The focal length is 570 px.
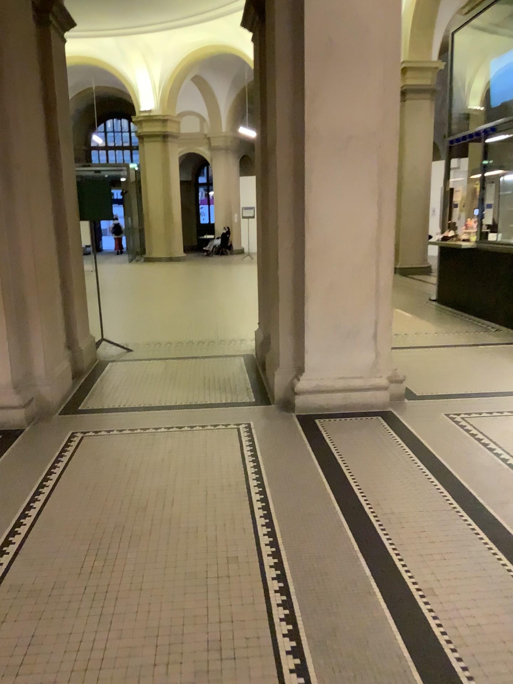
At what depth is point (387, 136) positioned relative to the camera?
4.03 metres

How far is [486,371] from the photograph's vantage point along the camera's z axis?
4945mm

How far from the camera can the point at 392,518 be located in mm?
2672

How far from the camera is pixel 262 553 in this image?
2.42m

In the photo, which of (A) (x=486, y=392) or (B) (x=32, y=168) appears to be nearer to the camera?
(B) (x=32, y=168)

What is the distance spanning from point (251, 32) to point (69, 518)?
378 centimetres

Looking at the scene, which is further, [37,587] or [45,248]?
[45,248]

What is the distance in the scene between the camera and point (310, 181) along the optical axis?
3.93 m

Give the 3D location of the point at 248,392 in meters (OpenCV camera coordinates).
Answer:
(-0.06, 0.47, 4.61)

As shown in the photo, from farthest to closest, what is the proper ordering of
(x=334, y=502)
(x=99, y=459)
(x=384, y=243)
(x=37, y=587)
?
1. (x=384, y=243)
2. (x=99, y=459)
3. (x=334, y=502)
4. (x=37, y=587)

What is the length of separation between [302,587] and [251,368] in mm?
2882

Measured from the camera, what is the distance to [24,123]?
3.98 metres

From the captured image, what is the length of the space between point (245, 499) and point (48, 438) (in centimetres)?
161

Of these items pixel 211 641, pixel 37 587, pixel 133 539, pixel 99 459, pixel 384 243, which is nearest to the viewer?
pixel 211 641

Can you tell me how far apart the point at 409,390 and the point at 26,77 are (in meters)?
3.66

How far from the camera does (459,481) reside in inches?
119

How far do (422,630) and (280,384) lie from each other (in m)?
2.49

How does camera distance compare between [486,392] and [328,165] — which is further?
[486,392]

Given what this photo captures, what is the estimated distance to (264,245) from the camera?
187 inches

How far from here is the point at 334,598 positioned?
6.97 ft

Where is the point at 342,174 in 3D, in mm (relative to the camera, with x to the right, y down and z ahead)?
(600, -1113, 3938)

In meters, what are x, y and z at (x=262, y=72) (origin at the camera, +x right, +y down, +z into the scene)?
(0.05, -2.01, 4.35)

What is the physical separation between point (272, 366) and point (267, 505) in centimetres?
190
